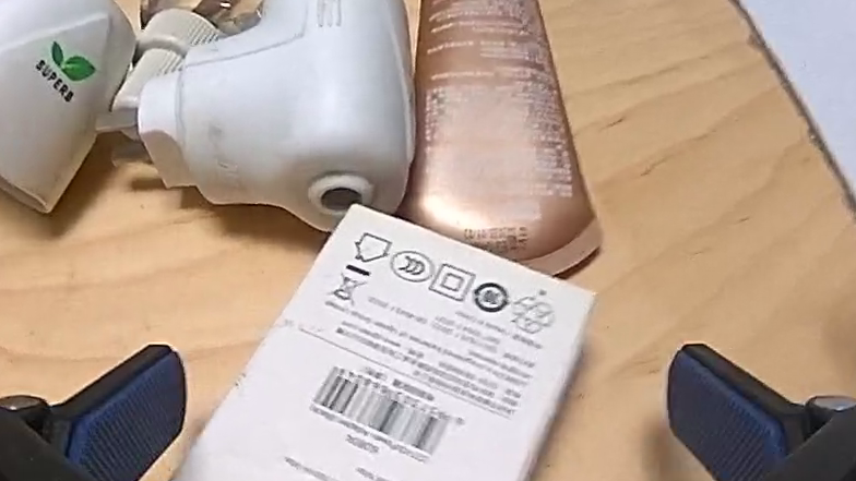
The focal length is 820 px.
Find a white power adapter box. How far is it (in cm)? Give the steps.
Pixel: (375, 445)
Edge pixels: (258, 349), (530, 472)
Size in the image = √((530 − 258)² + (472 − 349)²) = 299 px
Physical size ≈ 5.6 cm
Depth = focal length × physical size ÷ size in the image = 820 × 5.6 ÷ 299 = 15.4 cm
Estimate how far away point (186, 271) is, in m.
0.194
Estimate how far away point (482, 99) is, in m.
0.209
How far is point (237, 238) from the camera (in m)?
0.201
